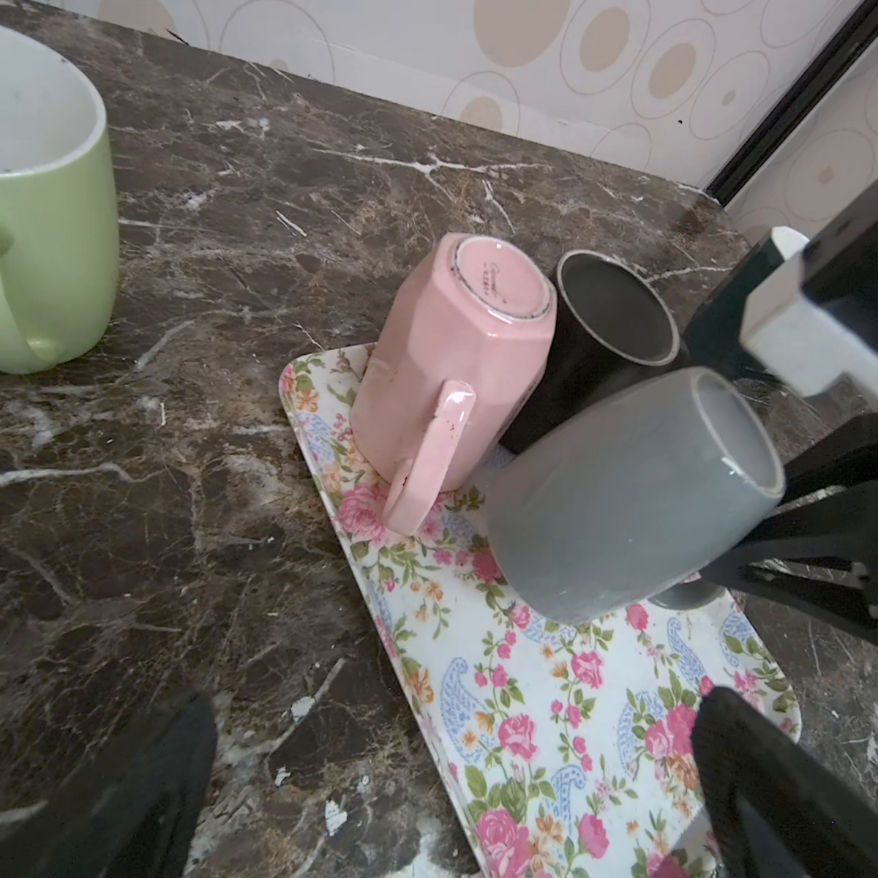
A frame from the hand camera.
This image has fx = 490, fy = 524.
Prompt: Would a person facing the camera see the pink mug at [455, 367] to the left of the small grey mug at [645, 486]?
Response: no

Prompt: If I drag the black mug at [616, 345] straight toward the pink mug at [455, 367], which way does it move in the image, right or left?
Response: left

